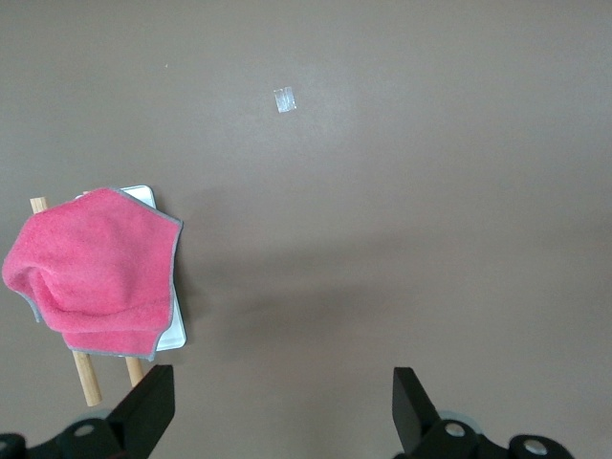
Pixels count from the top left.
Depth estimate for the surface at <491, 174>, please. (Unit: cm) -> 51.8
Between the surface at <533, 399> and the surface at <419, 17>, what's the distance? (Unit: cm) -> 59.0
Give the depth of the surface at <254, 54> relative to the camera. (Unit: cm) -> 48.3
